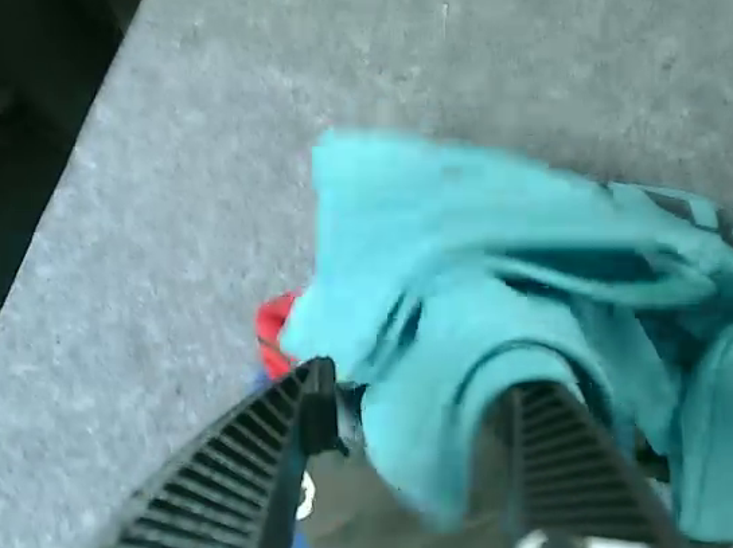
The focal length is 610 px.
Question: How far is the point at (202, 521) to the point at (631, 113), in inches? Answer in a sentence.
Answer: Going straight from the point at (202, 521) to the point at (631, 113) covers 9.7 in.

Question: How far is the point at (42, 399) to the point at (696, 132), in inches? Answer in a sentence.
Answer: Going straight from the point at (42, 399) to the point at (696, 132) covers 12.6 in.

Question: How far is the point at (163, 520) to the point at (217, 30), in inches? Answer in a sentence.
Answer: Going straight from the point at (163, 520) to the point at (217, 30) covers 10.0 in.

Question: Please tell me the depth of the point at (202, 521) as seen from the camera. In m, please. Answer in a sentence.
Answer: The z-distance from the camera to the point at (202, 521) is 0.087 m.

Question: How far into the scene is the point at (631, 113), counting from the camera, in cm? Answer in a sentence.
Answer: Along the camera's viewing axis, the point at (631, 113) is 26.4 cm out.

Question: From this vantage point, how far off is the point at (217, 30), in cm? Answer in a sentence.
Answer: Relative to the camera, the point at (217, 30) sits at a depth of 28.9 cm.

